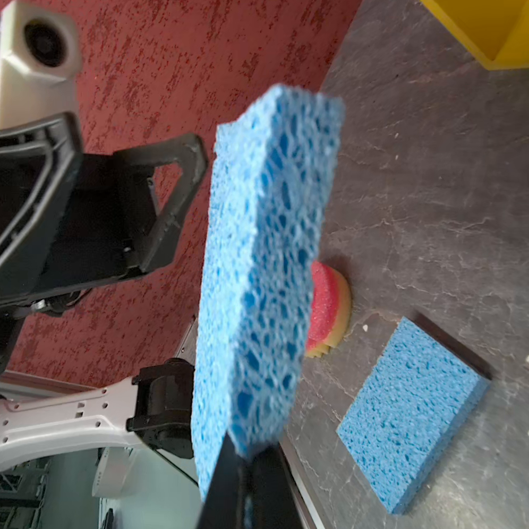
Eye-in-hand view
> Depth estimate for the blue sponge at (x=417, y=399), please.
about 27.8 cm
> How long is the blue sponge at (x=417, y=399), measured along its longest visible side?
about 11.8 cm
